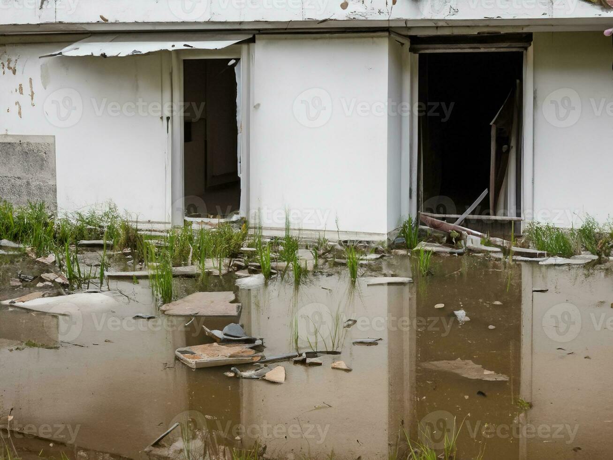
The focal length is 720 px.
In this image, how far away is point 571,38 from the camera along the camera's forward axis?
29.8 ft

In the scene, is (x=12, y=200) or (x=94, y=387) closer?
(x=94, y=387)

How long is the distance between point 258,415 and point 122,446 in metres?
0.78

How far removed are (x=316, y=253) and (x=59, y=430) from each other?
4.44 m

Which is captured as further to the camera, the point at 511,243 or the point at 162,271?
the point at 511,243

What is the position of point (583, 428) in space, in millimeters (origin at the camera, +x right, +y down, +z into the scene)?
(1509, 1081, 3951)

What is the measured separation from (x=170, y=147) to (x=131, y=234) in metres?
1.42

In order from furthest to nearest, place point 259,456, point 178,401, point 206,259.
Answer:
point 206,259 → point 178,401 → point 259,456

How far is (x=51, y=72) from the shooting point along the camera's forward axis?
982 cm

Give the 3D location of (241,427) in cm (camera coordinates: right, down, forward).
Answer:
(-35, 108, 397)

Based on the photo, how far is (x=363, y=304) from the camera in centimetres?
655

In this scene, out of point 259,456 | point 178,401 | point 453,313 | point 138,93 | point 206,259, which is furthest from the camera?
point 138,93

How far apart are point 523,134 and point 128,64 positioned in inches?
207

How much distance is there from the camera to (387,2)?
8.31 m

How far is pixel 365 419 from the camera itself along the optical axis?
409cm

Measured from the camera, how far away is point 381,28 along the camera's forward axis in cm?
863

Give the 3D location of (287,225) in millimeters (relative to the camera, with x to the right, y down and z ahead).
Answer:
(-239, -55, 9008)

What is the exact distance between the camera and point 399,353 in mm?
5207

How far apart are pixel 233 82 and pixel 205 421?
447 inches

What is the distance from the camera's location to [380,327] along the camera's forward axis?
5836mm

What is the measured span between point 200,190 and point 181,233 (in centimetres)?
443

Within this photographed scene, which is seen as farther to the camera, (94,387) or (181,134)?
(181,134)

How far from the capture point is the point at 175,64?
950 centimetres
